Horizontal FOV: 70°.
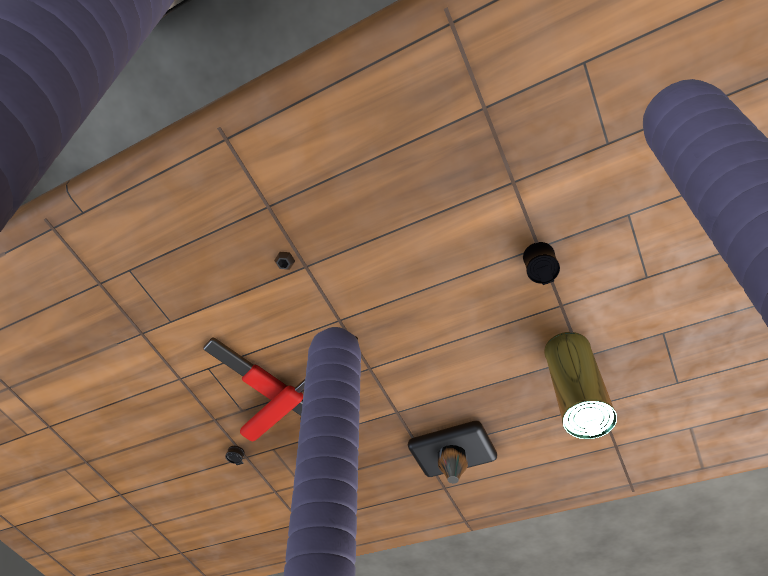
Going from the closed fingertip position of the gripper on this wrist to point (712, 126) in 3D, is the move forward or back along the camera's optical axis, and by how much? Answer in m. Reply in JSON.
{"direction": "back", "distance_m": 0.034}

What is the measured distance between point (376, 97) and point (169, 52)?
39.27 inches

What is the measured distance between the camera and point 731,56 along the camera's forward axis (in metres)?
0.534

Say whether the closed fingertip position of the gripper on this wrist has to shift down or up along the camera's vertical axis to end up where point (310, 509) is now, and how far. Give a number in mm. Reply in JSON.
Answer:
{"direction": "down", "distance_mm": 84}

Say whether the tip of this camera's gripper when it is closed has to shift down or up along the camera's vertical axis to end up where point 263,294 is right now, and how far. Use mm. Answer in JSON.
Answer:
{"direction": "down", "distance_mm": 39}

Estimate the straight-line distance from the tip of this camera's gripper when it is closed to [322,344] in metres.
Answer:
0.061

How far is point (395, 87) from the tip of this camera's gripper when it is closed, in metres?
0.474

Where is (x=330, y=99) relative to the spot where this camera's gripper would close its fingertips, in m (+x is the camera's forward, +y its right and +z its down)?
(0.451, -0.059, -0.172)

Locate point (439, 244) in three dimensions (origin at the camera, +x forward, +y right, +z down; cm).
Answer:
(66.7, 6.7, -5.3)

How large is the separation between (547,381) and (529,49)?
0.433 metres

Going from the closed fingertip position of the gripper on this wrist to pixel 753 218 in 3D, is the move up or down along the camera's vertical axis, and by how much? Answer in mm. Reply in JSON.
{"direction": "down", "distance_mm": 19}

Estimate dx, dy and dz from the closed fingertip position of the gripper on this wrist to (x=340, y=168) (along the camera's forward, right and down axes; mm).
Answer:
(490, -51, -106)

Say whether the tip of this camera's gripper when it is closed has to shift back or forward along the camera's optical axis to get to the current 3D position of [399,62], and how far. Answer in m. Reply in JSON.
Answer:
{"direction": "forward", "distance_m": 0.425}

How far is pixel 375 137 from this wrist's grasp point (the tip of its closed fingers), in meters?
0.487

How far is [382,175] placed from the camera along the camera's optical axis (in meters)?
0.628

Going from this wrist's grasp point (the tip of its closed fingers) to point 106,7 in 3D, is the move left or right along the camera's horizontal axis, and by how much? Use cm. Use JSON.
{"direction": "left", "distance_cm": 3.9}

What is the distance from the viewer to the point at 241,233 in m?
0.683

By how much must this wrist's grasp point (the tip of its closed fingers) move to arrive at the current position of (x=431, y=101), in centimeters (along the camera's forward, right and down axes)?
(44.3, 4.9, -16.7)

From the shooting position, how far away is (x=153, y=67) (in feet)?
4.496

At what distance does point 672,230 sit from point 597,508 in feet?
5.789
